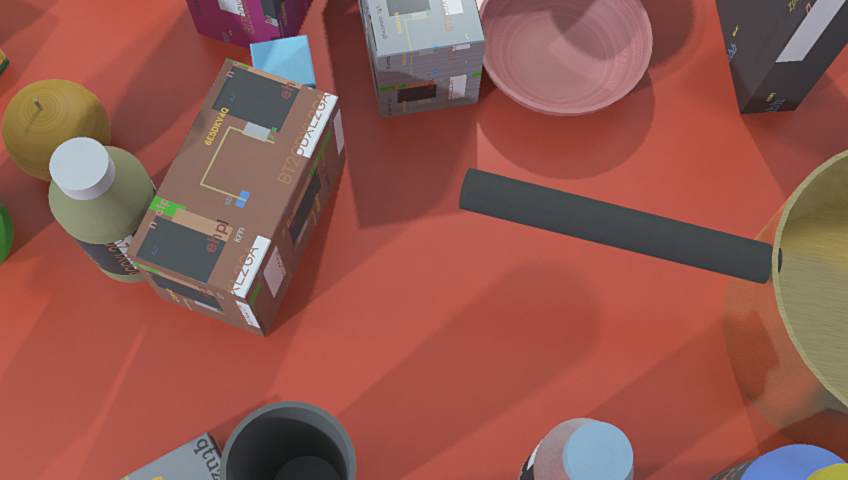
the bottle seen at (100, 201) camera range ... 52.3 centimeters
the bowl seen at (565, 51) z distance from camera ... 66.8 centimeters
depth at the box seen at (242, 197) ... 54.1 centimeters
the point at (585, 68) camera distance ... 66.3 centimeters
the point at (239, 71) distance from lens ... 56.8 centimeters
the point at (278, 5) z-depth ... 61.3 centimeters
